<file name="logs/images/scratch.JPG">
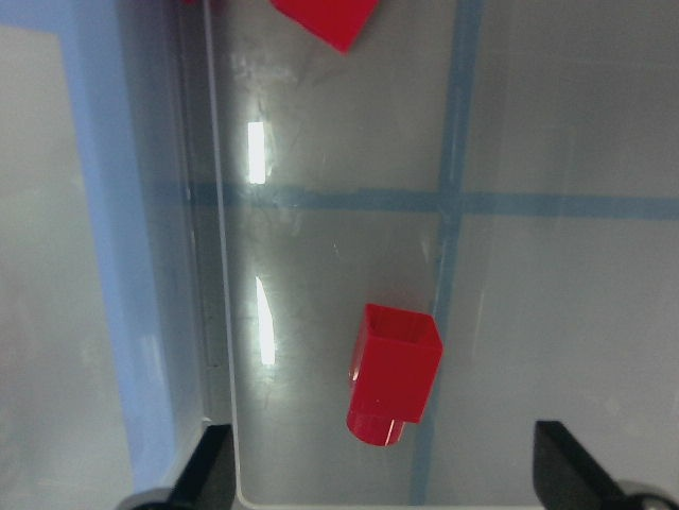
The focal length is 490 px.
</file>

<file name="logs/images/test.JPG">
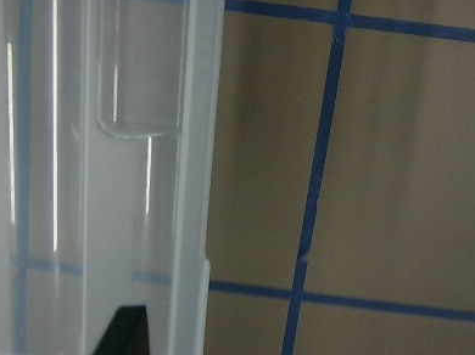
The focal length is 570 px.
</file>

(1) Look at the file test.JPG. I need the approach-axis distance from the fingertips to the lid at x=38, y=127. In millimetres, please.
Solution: About 296 millimeters
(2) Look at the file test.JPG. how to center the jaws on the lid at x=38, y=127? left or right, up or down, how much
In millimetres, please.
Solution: Left 199 millimeters, then up 14 millimeters
